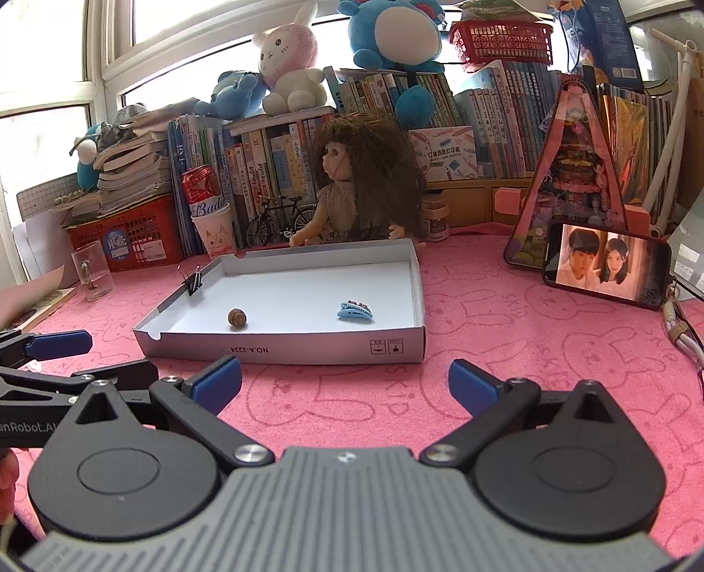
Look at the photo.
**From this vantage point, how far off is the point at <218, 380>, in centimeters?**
It's roughly 10.5 cm from the lens.

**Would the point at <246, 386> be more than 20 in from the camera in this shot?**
no

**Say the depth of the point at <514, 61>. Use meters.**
Approximately 0.457 m.

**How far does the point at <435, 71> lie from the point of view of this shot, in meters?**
0.547 m from the camera.

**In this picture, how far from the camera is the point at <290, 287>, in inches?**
Roughly 17.1 in from the viewpoint.

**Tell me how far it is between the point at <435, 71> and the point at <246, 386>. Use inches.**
Close to 25.3 in.

